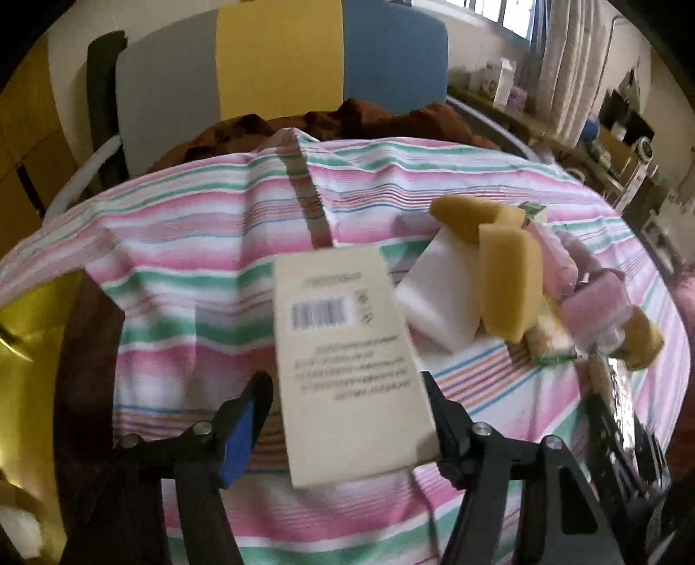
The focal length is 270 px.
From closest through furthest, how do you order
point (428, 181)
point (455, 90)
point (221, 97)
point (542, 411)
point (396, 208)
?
point (542, 411), point (396, 208), point (428, 181), point (221, 97), point (455, 90)

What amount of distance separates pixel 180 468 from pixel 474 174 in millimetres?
396

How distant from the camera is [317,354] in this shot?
0.093 m

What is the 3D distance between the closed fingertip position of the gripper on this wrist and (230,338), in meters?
0.073

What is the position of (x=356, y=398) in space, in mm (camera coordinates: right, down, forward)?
(5, 31, 84)

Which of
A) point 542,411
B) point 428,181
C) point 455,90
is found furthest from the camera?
point 455,90

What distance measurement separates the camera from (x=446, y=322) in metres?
0.153

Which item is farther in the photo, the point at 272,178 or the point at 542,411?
the point at 272,178

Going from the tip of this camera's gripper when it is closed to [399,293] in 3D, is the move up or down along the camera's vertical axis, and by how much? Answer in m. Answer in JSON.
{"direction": "up", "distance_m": 0.041}

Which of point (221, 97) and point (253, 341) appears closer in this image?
point (253, 341)

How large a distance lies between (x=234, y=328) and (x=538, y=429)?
21.1 cm

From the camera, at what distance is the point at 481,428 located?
7.1cm

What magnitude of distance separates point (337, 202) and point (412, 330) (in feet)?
0.421

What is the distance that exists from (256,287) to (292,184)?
0.418 ft

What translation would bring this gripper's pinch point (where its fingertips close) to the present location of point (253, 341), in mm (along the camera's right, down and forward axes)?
(-52, -12, 22)

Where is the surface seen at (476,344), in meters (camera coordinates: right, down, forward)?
(0.090, 0.027, 0.160)

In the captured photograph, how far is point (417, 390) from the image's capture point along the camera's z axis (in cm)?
8.5

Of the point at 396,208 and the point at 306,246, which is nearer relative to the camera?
the point at 306,246

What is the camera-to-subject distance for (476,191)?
27.2cm

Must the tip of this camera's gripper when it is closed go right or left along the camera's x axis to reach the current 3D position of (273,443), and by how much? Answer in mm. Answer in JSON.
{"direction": "left", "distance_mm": 34}

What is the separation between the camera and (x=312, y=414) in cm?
8.1

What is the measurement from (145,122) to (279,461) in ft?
3.143

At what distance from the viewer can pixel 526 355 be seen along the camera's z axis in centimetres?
15.6

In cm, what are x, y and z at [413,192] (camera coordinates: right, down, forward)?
(7.4, -11.4, 24.9)

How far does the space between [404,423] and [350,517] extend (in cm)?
6.9

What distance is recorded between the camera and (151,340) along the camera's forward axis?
0.143 meters

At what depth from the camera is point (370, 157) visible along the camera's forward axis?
27.9cm
